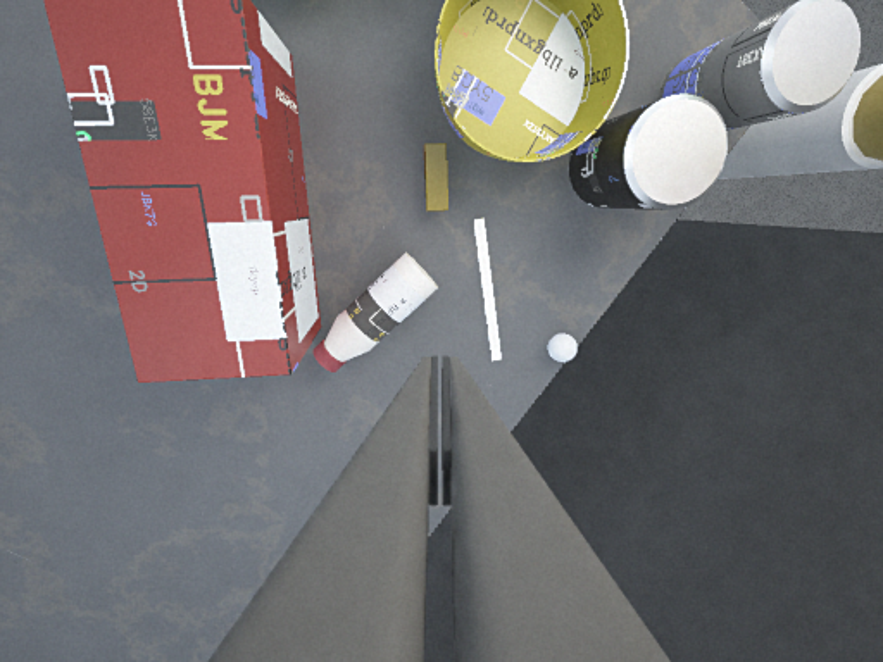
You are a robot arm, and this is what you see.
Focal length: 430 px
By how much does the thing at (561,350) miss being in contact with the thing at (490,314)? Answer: About 47 millimetres.
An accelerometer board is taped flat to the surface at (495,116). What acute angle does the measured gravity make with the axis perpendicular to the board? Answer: About 0°.
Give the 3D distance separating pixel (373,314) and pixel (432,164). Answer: About 137 millimetres.
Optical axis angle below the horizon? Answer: About 72°.
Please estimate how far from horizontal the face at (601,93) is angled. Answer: About 84°.
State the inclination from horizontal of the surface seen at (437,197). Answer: About 1°.
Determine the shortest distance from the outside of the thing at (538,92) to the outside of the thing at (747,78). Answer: About 63 millimetres.
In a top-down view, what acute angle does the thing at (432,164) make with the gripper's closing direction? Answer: About 88°.
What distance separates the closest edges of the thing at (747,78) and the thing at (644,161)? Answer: About 23 millimetres.
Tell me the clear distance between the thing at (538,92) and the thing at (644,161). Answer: About 7 millimetres.
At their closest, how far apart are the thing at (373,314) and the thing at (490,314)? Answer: About 46 millimetres.
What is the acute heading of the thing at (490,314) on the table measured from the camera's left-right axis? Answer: About 81°.
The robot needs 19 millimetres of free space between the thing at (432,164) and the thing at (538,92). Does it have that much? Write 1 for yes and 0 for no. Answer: 0
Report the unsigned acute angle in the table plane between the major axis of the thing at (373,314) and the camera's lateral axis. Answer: About 42°.
